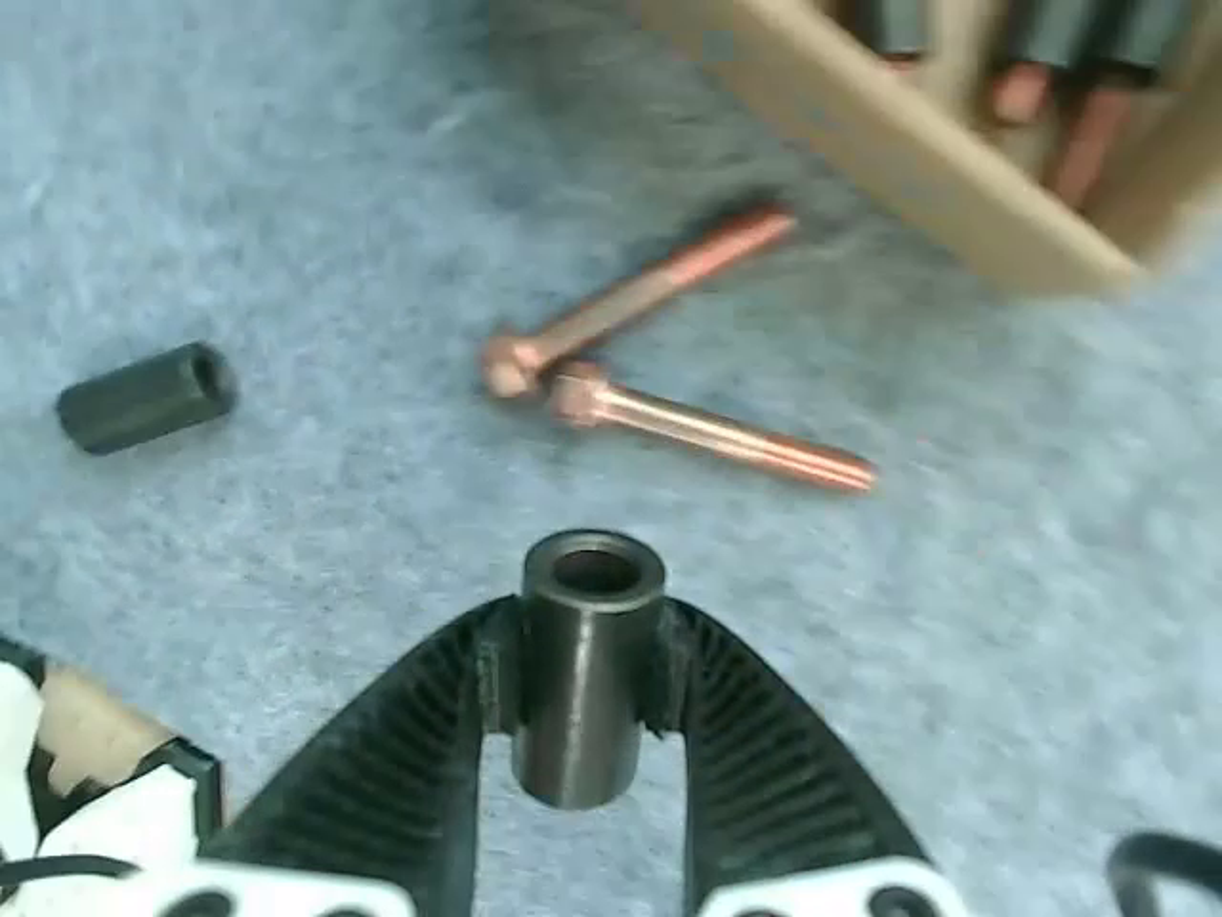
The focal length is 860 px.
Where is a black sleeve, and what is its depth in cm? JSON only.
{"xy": [587, 673], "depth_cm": 11.2}
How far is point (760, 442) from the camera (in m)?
0.192
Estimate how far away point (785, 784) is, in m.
0.090
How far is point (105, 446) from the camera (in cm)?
19.9
